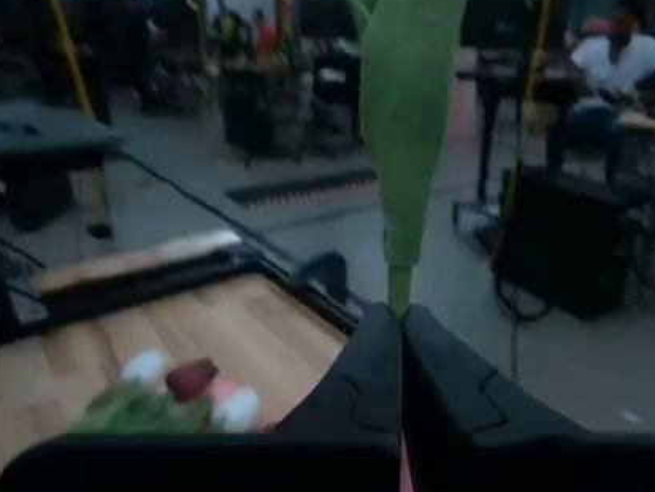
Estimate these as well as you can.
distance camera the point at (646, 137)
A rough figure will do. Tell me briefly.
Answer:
Somewhere near 8 feet.
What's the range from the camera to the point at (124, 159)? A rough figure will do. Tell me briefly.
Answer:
Approximately 15 feet.
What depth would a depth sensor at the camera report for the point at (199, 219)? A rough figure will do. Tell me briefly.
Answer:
Somewhere near 11 feet.
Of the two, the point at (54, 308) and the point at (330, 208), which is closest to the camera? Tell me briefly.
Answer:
Closer: the point at (54, 308)
